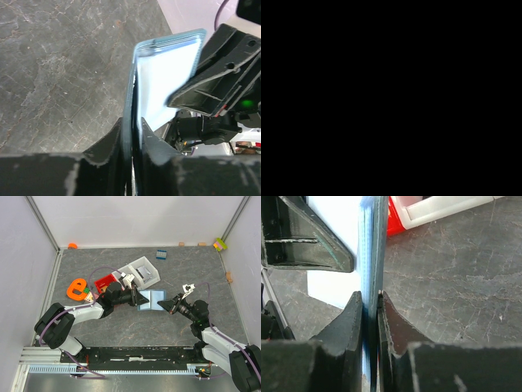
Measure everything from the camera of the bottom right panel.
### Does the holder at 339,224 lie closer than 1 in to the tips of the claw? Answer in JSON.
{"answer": false}

